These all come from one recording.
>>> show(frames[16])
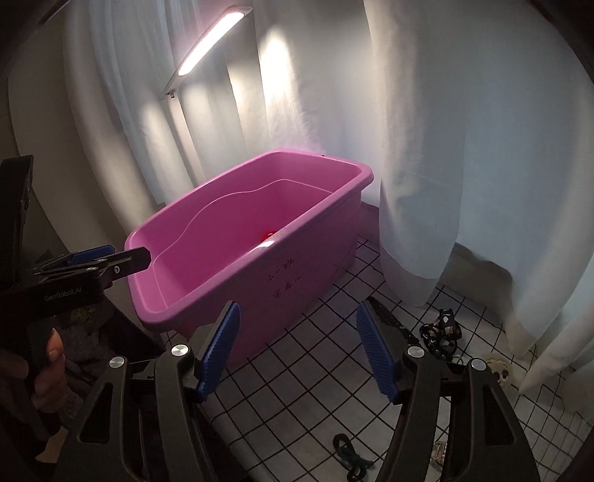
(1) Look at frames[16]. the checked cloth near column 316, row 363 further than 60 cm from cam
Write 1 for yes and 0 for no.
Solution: 0
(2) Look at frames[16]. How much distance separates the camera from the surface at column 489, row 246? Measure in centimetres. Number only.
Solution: 24.9
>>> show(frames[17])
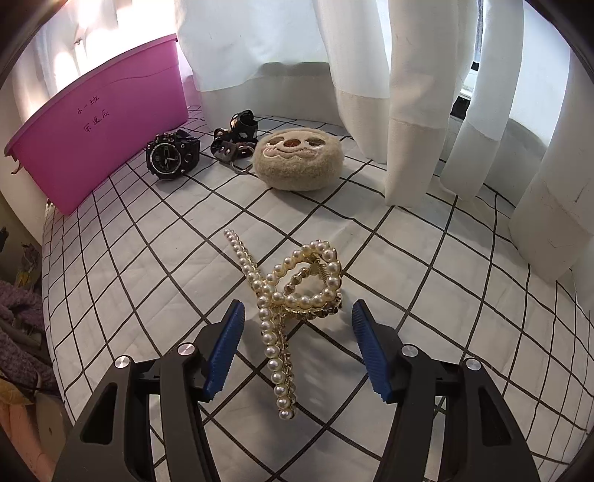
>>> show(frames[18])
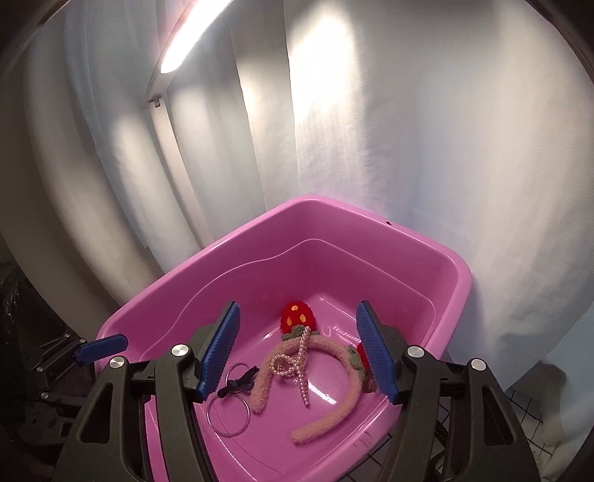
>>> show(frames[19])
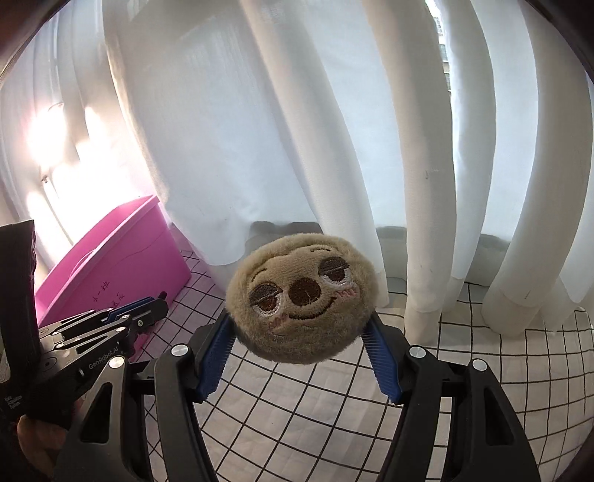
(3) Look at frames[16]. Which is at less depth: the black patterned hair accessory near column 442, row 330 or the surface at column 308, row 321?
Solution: black patterned hair accessory near column 442, row 330
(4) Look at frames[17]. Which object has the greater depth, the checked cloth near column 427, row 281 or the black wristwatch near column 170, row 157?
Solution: black wristwatch
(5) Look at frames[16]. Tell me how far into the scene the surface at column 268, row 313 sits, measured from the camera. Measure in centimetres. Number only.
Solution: 28.7
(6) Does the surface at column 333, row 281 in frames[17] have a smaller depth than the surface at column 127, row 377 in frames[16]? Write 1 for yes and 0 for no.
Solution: 0
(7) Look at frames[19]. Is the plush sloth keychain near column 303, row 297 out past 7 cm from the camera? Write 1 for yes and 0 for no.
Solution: 1
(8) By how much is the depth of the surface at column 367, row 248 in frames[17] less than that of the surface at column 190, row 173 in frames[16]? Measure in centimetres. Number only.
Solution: 38.8
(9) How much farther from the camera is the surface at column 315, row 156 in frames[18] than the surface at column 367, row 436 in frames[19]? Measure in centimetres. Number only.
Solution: 10.4
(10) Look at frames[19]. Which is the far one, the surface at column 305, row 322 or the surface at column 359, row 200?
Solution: surface at column 359, row 200
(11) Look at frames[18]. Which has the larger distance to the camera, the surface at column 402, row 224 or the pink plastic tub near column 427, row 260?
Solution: surface at column 402, row 224
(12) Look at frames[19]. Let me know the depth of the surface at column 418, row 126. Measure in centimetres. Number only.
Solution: 12.1
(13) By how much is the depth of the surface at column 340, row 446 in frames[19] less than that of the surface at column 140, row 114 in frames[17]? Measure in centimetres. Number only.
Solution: 9.5
